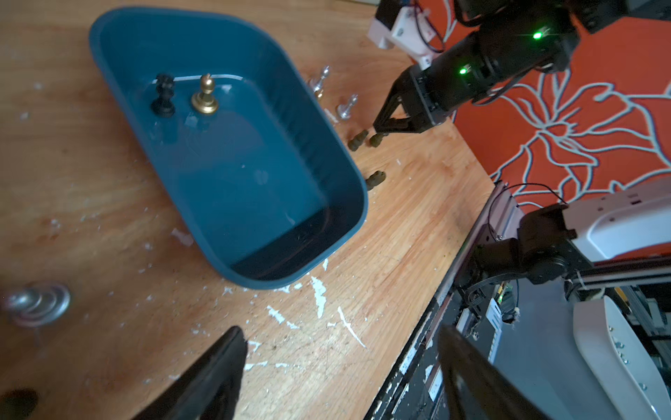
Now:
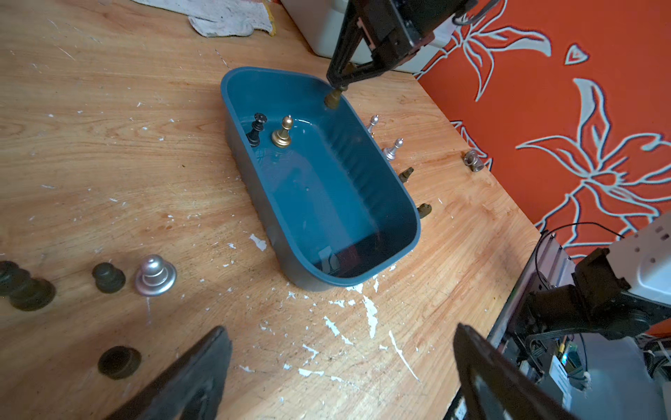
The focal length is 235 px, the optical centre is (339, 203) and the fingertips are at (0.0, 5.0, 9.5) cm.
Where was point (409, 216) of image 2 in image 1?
[356, 192]
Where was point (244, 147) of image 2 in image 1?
[132, 129]
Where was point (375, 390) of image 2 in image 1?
[322, 366]
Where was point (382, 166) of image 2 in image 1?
[328, 135]
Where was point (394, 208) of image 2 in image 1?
[342, 183]
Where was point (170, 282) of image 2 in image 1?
[63, 305]
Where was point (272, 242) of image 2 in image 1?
[195, 242]
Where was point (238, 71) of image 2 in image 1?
[115, 16]
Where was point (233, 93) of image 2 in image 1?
[115, 48]
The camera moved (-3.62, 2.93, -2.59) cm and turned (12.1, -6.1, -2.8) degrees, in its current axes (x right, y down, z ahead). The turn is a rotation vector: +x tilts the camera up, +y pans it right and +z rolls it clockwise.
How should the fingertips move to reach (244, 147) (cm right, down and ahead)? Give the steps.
Same point in image 1: (132, 129)
Lens distortion: small
With the camera's turn undone = (132, 129) rotated by (-12.1, 6.1, 2.8) degrees = (182, 176)
Disparity in x = 182 - 244 = -62 px
Pixels from centre = 182 - 339 = -157 px
Depth = (focal length * move right - pixels from centre * move ahead) / disparity = (235 * (-3.62) - (-157) * (-2.59)) / (-62) = (-850.7 - 406.63) / (-62) = -1257.33 / (-62) = 20.3 cm
Right of the camera ~ -8.2 cm
Down from the camera ~ -4.5 cm
Offset = (right, down, depth) - fingertips = (-8.2, -4.5, 20.3) - (0.0, 5.0, 9.5) = (-8.2, -9.5, 10.8) cm
If I closed now, would that point be between the fingertips? no
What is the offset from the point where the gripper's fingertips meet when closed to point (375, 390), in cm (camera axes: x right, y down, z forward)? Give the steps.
Same point in image 1: (322, 366)
Lens distortion: small
With the camera's turn undone = (322, 366) rotated by (-12.1, 6.1, 2.8) degrees = (335, 452)
Disparity in y = 452 - 390 = 62 px
Pixels from centre = 452 - 203 = 249 px
Depth = (focal length * move down - pixels from centre * move ahead) / disparity = (235 * 2.93 - 249 * (-2.59)) / 62 = (688.55 - (-644.91)) / 62 = 1333.46 / 62 = 21.5 cm
Right of the camera ~ 3.3 cm
Down from the camera ~ 16.1 cm
Offset = (right, down, depth) - fingertips = (3.3, 16.1, 21.5) - (0.0, 5.0, 9.5) = (3.3, 11.1, 12.0) cm
If I closed now, would that point be between the fingertips? no
